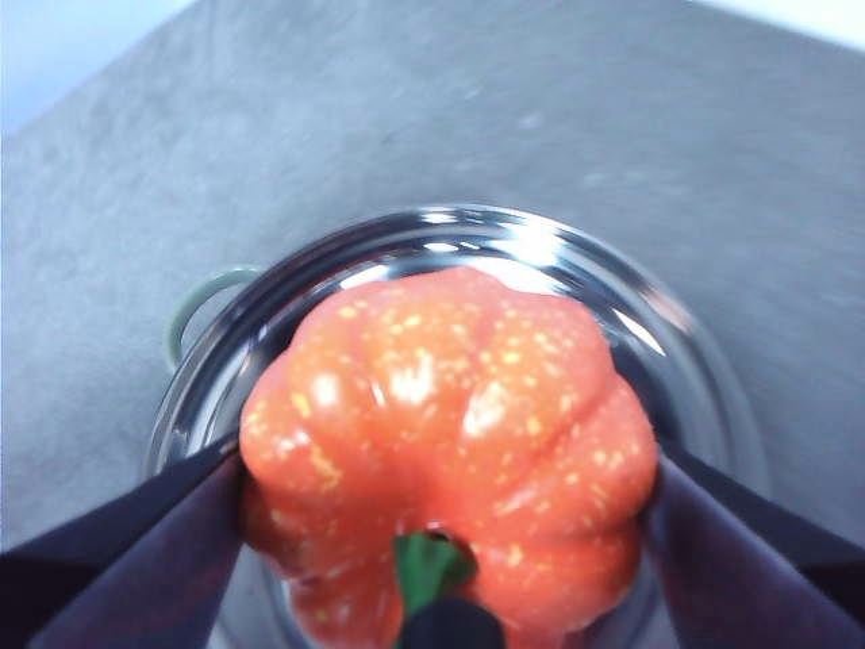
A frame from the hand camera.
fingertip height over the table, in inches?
approximately 9.2 inches

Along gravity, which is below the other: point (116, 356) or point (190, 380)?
point (116, 356)

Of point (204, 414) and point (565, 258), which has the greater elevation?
point (565, 258)

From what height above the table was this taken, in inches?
approximately 14.2 inches

